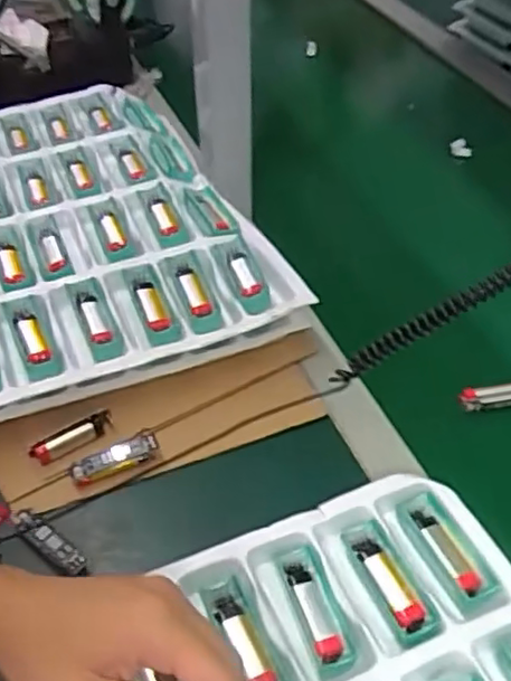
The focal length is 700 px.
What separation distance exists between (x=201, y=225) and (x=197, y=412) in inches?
7.50

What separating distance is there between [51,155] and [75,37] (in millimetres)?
294

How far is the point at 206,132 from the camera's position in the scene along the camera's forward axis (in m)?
0.774

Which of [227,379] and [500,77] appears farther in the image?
[500,77]

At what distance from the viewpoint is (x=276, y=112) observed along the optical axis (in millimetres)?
1650

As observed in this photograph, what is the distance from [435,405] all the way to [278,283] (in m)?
0.577

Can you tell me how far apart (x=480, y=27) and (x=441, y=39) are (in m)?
0.076

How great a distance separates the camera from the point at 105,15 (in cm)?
90.7

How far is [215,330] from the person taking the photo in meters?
0.567

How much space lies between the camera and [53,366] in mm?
538

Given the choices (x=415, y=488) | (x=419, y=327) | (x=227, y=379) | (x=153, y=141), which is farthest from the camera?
(x=153, y=141)

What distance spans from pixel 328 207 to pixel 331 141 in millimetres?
163

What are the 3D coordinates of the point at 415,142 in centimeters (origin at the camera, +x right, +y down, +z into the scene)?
(33.4, -41.4, 152.1)

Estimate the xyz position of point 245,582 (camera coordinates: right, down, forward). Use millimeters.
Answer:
(-7, 159, 451)

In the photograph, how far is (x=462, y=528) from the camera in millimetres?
481

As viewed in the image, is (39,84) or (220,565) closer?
(220,565)

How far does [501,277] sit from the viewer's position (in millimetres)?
273

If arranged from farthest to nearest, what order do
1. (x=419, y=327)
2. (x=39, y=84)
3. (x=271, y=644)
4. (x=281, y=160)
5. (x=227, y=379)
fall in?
(x=281, y=160) → (x=39, y=84) → (x=227, y=379) → (x=271, y=644) → (x=419, y=327)

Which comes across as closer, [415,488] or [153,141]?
[415,488]

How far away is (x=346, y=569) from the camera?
0.465 metres

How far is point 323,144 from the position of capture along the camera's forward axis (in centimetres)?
164.7

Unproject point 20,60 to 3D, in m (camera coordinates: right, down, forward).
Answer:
(-0.287, -0.339, 0.860)

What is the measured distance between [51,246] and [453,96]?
0.910m
